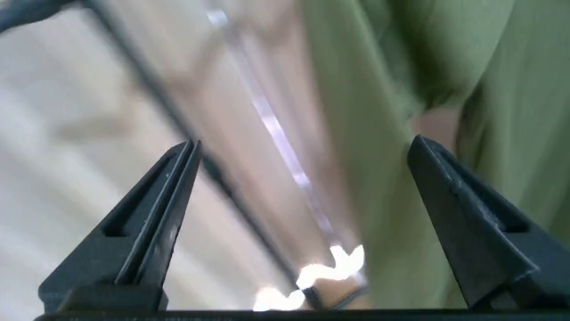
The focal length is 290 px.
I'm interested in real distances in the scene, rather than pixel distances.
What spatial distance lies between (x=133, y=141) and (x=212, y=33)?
0.289 metres

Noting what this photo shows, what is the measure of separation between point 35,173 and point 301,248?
0.810 meters

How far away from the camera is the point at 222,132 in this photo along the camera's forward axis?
0.732m

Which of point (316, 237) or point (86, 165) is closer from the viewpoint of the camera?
point (86, 165)

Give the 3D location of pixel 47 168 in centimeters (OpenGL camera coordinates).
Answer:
(-47.1, -1.5, -59.2)

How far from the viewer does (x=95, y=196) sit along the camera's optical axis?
2.137 ft

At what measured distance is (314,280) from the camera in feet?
3.742

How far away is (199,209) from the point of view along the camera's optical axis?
0.810 metres

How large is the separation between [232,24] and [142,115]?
0.262m

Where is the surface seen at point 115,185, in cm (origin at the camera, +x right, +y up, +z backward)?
(-36.2, -5.3, -64.1)

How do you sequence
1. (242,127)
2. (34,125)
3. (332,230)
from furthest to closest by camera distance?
(332,230)
(242,127)
(34,125)

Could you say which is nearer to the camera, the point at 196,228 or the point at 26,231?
the point at 26,231

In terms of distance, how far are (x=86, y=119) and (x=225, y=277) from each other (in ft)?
2.125

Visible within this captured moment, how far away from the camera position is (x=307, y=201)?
898 mm

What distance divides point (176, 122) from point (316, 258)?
87.5cm

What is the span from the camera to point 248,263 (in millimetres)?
1015

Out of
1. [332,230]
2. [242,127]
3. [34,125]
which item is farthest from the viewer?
[332,230]

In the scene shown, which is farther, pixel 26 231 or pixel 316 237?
pixel 316 237

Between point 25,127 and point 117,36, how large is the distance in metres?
0.352

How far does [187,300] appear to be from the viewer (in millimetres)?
961

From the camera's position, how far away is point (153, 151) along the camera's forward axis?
0.677 m

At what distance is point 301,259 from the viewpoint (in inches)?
44.38

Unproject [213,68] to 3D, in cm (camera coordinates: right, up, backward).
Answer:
(-14.1, 19.6, -61.9)
